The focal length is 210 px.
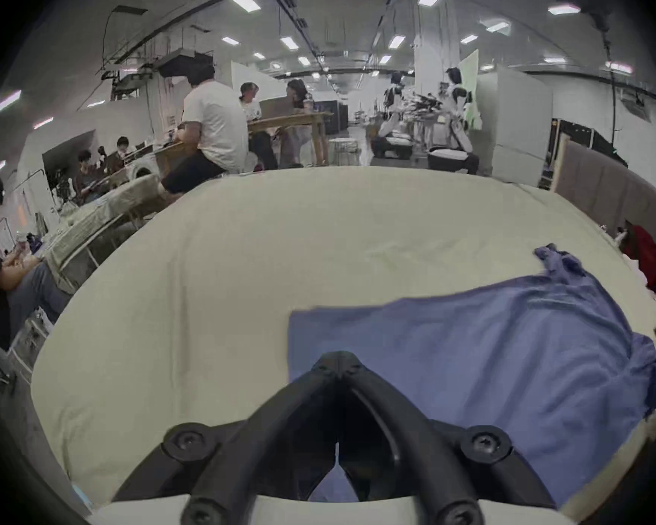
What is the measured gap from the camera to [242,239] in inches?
16.91

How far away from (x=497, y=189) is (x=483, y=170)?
2.700m

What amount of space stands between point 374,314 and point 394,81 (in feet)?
12.592

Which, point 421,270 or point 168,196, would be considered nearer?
point 421,270

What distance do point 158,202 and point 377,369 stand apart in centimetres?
204.6

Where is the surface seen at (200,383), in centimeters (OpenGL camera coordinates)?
(-14.3, -13.4, -18.7)

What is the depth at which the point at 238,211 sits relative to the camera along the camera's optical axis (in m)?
0.560

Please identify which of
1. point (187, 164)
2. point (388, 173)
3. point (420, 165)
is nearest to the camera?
point (388, 173)

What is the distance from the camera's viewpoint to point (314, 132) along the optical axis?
57.86 inches

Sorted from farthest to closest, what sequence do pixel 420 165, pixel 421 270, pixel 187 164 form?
pixel 420 165, pixel 187 164, pixel 421 270

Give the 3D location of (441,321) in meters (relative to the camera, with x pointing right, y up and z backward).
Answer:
(0.136, -0.071, -0.228)

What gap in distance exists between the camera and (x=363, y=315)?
10.00 inches

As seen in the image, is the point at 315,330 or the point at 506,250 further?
the point at 506,250

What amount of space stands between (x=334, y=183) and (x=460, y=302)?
1.841ft

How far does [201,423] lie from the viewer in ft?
0.495

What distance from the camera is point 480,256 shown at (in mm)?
332

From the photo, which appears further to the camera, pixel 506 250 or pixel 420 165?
pixel 420 165

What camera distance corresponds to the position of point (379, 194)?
585 mm

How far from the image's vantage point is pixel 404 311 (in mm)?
249

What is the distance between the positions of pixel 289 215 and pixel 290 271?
0.214 meters

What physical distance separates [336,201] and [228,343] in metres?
0.436

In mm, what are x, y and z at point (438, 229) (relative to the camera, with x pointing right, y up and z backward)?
(233, 70, -413)

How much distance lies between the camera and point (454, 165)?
226.7cm
